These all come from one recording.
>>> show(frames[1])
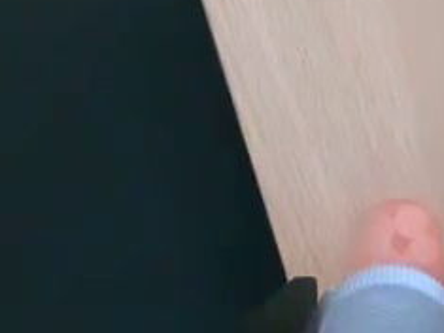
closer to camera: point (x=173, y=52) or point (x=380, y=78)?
point (x=380, y=78)
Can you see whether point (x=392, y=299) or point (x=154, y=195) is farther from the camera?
point (x=154, y=195)
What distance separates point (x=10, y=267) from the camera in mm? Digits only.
300
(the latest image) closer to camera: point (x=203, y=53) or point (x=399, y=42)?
point (x=399, y=42)
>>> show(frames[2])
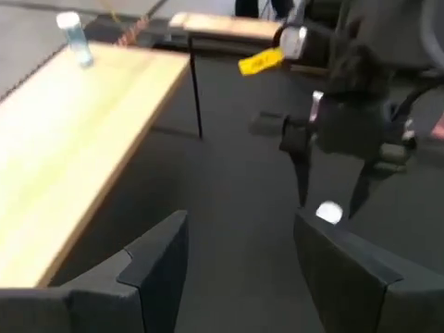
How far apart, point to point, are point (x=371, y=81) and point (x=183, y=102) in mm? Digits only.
379
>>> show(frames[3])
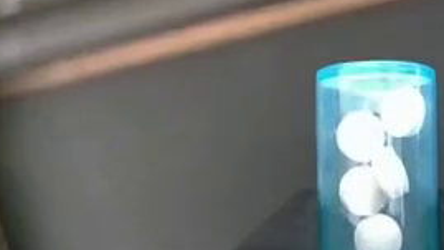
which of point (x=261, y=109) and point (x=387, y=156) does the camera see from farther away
point (x=261, y=109)
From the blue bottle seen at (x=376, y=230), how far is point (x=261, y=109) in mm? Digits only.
64
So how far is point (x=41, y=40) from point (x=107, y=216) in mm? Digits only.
49
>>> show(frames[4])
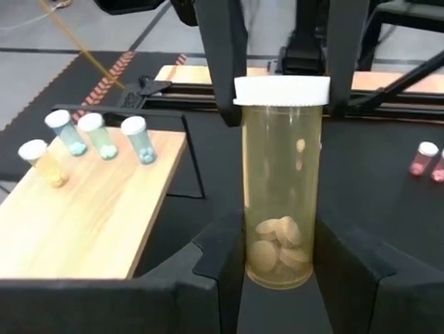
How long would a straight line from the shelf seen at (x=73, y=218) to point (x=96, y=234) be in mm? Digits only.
42
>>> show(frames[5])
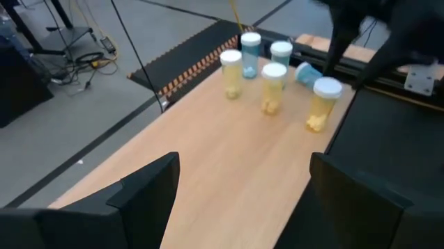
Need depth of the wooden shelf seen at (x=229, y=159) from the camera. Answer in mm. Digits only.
245
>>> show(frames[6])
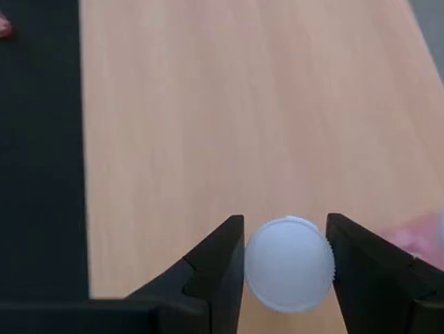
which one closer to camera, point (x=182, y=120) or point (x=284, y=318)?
point (x=284, y=318)
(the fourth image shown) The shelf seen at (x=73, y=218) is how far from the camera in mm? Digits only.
364
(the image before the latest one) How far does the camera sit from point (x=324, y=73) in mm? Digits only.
283
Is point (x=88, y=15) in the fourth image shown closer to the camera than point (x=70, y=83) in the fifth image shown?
no
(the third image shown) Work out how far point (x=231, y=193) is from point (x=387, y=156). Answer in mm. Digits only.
67
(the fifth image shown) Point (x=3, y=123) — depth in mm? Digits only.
1760
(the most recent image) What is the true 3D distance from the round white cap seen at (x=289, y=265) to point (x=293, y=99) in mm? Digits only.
112
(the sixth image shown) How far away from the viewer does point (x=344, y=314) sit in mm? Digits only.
87
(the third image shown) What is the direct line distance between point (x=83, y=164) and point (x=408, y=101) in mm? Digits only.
95
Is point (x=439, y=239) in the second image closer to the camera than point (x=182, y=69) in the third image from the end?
yes
